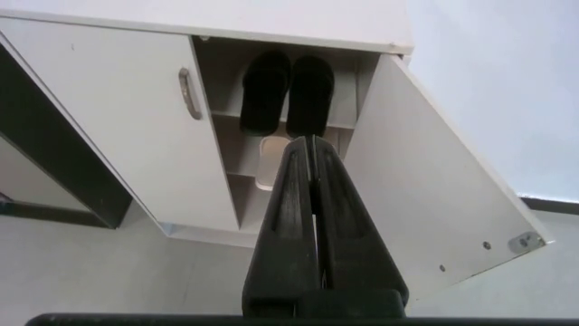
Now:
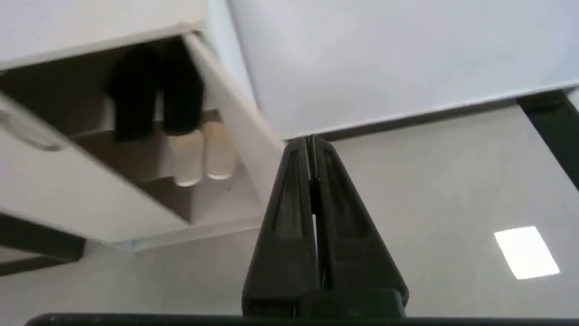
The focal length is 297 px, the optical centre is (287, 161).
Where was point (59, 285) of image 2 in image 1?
[88, 247]
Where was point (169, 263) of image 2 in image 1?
[200, 259]
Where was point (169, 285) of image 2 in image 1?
[194, 282]
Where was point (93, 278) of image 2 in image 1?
[122, 251]
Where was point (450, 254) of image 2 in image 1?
out of view
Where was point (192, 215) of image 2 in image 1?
[242, 219]
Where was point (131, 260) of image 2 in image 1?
[164, 245]
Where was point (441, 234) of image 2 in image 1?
[478, 318]
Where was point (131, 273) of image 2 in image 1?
[160, 257]
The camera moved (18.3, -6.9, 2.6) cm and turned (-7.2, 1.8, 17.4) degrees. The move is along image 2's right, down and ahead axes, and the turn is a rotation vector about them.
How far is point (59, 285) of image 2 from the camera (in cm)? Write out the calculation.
In image 1: (88, 247)
Lens distortion: small
Corrected for the turn = (88, 247) rotated by (7.2, -1.8, -17.4) degrees = (112, 265)
Parallax in x = 112 - 59 = 53 px
Pixels from centre = 112 - 287 = -175 px
Depth = (focal length * move right - pixels from centre * move ahead) / parallax = (297 * 18.3 - (-175) * 2.6) / 53 = (5435.1 - (-455)) / 53 = 5890.1 / 53 = 111.1 cm
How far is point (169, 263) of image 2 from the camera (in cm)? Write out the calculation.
In image 1: (200, 259)
Lens distortion: small
Corrected for the turn = (200, 259) rotated by (7.2, -1.8, -17.4) degrees = (220, 242)
Parallax in x = 220 - 169 = 51 px
Pixels from centre = 220 - 287 = -67 px
Depth = (focal length * move right - pixels from centre * move ahead) / parallax = (297 * 18.3 - (-67) * 2.6) / 51 = (5435.1 - (-174.2)) / 51 = 5609.3 / 51 = 110.0 cm
